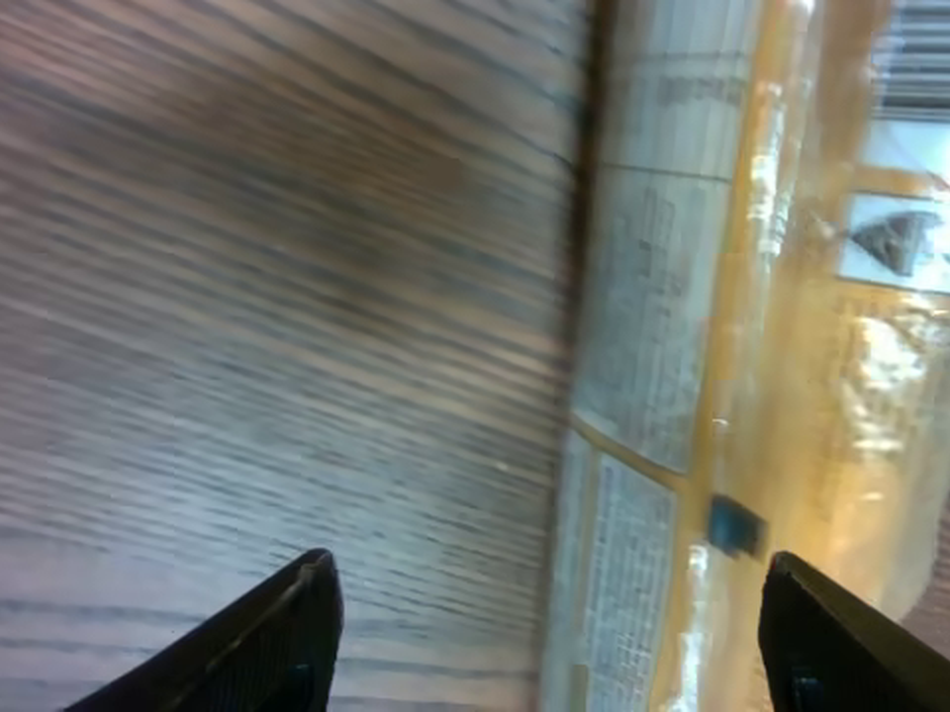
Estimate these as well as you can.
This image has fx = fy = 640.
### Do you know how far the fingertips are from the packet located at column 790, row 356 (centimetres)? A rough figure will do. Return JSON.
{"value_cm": 6}

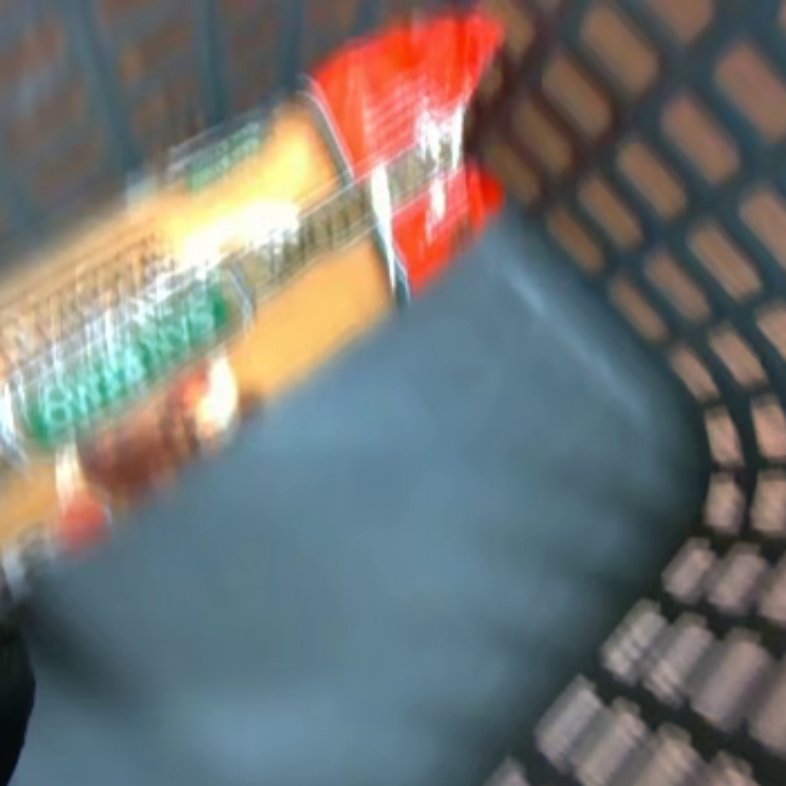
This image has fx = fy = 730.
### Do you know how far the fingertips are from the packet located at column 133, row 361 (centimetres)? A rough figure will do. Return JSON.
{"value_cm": 15}

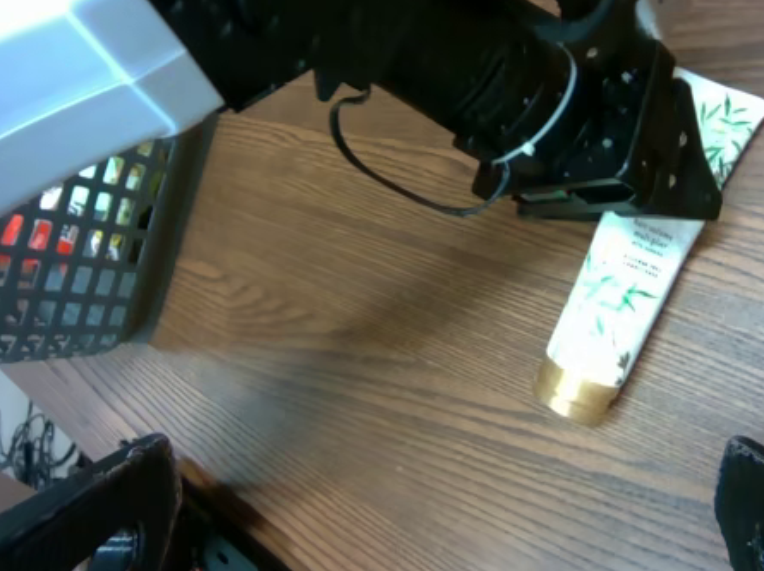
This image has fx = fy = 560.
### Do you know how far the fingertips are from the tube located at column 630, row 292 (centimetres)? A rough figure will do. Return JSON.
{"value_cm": 26}

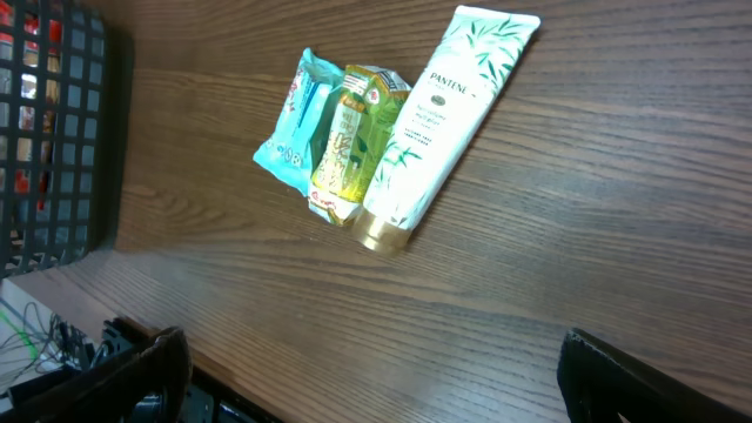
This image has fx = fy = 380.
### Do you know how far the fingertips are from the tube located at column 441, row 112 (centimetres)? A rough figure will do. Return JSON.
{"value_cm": 24}

